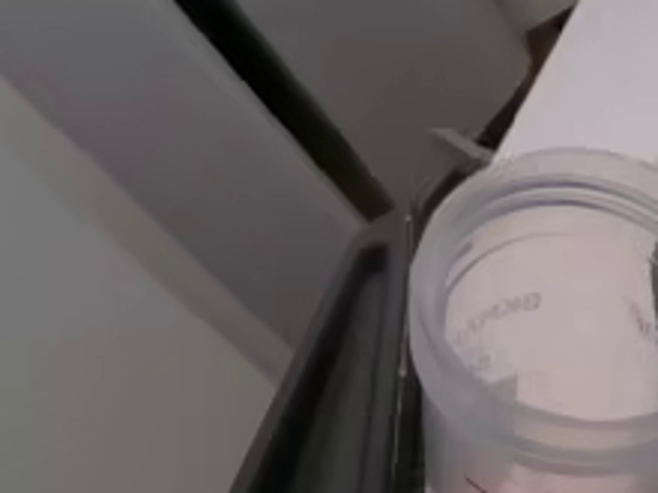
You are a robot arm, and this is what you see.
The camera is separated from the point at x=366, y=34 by 1.68 m.
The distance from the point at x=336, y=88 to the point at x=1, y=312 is 0.87 m.
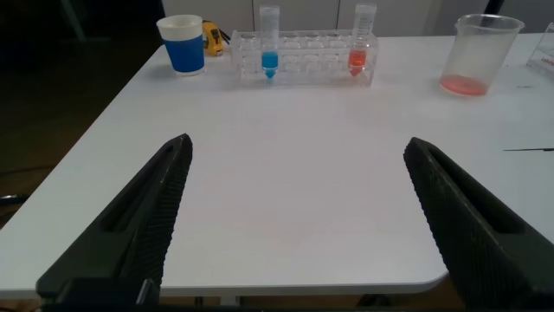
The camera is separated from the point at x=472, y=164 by 0.33 m.
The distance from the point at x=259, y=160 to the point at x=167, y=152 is 0.24 m.
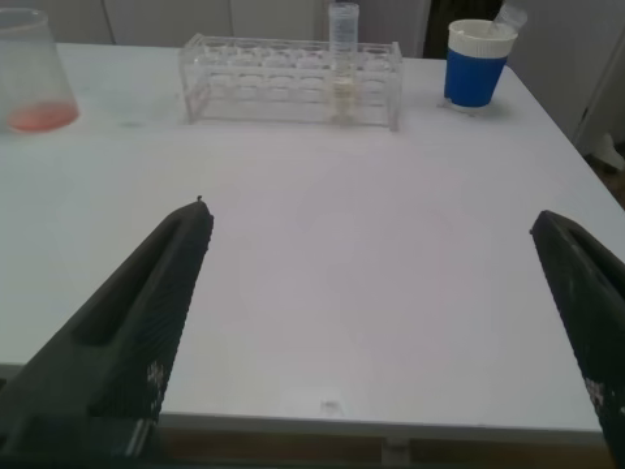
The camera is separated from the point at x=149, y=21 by 1.36 m.
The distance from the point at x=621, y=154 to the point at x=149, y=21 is 1.86 m.
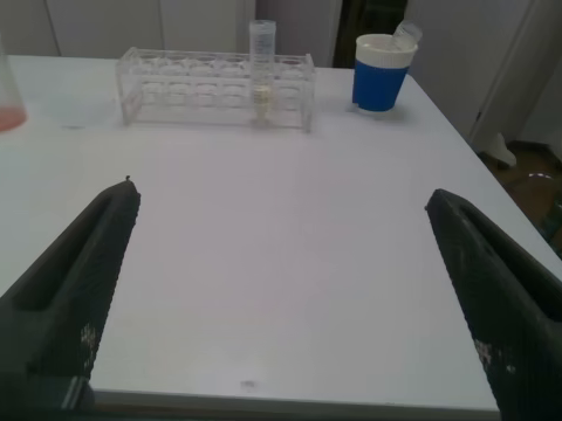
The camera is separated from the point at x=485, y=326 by 0.09 m.
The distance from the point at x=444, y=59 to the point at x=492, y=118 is 0.33 m.
